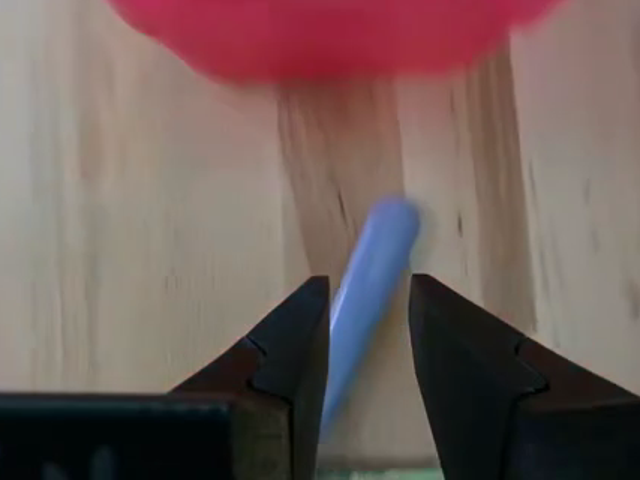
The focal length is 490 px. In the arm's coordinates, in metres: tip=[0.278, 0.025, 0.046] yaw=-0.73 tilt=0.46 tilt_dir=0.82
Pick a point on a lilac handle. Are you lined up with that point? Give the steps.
Lilac handle: pixel (351, 317)
Where the gripper would land: (360, 289)
Gap right in the picture: about -0.004 m
Gap up in the picture: about -0.009 m
Picture right, in the arm's axes = (cos(yaw), sin(yaw)) = (cos(-0.73), sin(-0.73)) = (0.745, -0.667)
Picture up, in the arm's axes = (-sin(yaw), cos(yaw)) = (0.667, 0.745)
Move = gap right * picture right + gap up * picture up = -0.004 * (0.745, -0.667) + (-0.009) * (0.667, 0.745) = (-0.009, -0.004) m
Target = tip + move = (0.278, 0.025) + (-0.009, -0.004) = (0.269, 0.021) m
Length of the move = sqrt((-0.009)^2 + (-0.004)^2) = 0.010 m
Lined up (within 0.02 m)? 0.010 < 0.02, so yes
